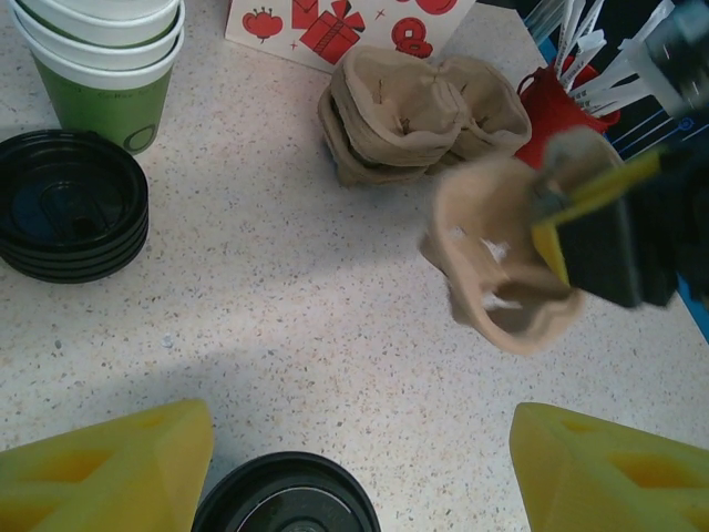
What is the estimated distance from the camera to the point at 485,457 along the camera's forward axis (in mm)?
364

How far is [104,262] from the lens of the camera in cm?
26.4

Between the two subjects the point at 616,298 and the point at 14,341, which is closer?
the point at 616,298

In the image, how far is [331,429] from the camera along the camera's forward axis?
1.049ft

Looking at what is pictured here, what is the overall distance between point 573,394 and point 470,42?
496 mm

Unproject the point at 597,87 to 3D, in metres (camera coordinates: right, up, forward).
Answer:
(0.235, 0.172, 0.413)

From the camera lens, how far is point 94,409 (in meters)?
0.26

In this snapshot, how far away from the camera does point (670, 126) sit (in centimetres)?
62.7

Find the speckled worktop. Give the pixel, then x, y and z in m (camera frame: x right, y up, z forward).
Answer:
(278, 334), at (-0.058, -0.053, 0.332)

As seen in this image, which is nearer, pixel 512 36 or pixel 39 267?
pixel 39 267

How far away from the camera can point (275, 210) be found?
1.229 feet

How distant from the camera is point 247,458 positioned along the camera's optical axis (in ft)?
0.95

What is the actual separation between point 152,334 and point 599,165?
298mm

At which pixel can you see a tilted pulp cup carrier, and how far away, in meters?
[493, 278], 0.267 meters

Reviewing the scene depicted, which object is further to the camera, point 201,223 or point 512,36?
point 512,36

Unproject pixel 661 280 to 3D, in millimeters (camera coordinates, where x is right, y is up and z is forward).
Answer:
(143, -7, 198)

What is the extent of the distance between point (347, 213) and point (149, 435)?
34.3cm

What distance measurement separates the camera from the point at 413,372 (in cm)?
36.8

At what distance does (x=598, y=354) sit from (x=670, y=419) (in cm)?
11.5
